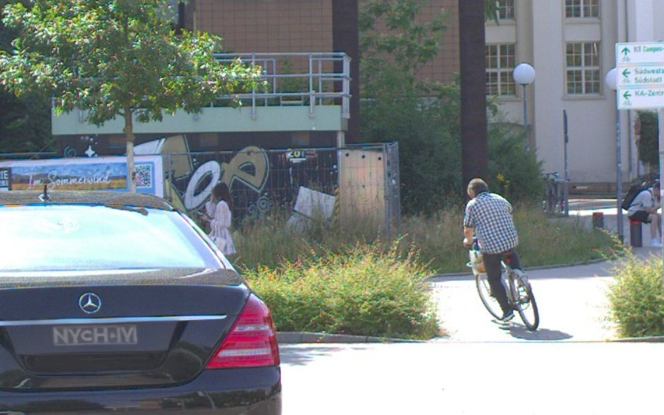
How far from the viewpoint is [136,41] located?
28772 mm

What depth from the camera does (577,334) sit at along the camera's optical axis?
28.0m

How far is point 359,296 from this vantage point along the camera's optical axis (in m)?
28.4

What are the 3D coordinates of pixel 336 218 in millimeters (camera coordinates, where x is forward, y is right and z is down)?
(38989, 70, 168)

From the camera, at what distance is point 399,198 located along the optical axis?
132ft

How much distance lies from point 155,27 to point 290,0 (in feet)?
123

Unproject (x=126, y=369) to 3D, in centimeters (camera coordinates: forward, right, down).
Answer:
(949, -80, 63)

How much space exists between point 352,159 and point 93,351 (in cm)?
3026

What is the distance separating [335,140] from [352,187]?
0.81m

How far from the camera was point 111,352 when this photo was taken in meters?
9.48

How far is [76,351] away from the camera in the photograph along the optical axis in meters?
9.36

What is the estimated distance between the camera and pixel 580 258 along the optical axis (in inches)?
1549

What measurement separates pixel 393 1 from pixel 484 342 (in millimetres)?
27939

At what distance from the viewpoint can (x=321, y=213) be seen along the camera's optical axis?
39592 mm

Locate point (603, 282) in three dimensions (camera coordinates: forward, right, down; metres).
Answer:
(34.79, 3.88, 1.07)

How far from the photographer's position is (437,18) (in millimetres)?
67192
